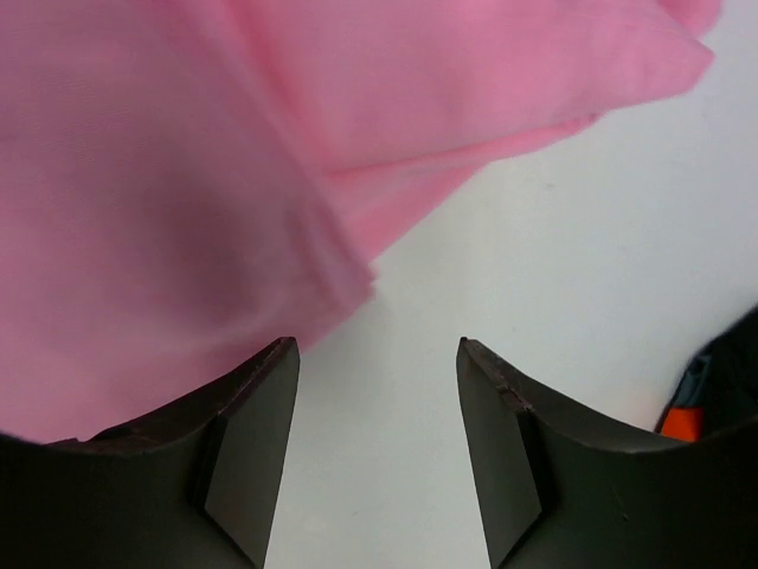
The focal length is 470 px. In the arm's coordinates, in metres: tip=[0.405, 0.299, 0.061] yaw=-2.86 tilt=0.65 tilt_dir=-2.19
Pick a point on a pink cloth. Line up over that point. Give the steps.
Pink cloth: pixel (206, 154)
Spot straight below the gripper: (325, 298)
Error right in the picture ≈ -0.035 m
Error up in the picture ≈ 0.059 m
Picture right, in the arm's axes = (cos(yaw), sin(yaw)) = (cos(-2.86), sin(-2.86)) = (-0.961, -0.278)
Picture up, in the arm's axes = (-sin(yaw), cos(yaw)) = (0.278, -0.961)
Move = error right × picture right + error up × picture up = -0.035 × (-0.961, -0.278) + 0.059 × (0.278, -0.961) = (0.050, -0.047) m
Goal = tip + move = (0.405, 0.299) + (0.050, -0.047) = (0.455, 0.252) m
Length of the move = √(0.050² + (-0.047)²) = 0.069 m
Lined up to begin with (within 0.02 m)? 0.069 ≥ 0.02, so no
